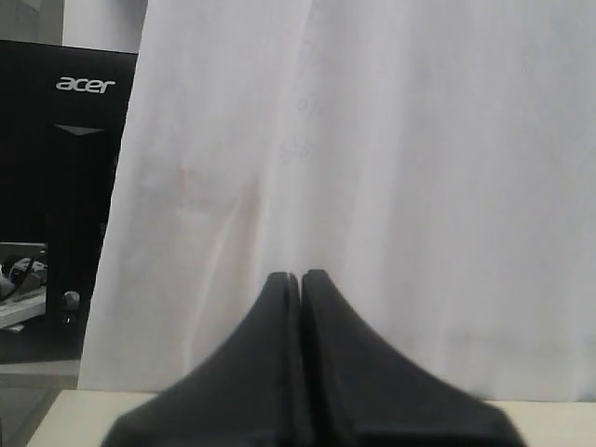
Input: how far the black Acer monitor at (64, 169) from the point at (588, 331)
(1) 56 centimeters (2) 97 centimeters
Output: 2
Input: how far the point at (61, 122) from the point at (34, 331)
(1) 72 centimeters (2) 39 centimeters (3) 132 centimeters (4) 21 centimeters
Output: 2
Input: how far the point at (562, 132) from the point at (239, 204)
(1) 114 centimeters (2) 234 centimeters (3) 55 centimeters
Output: 3
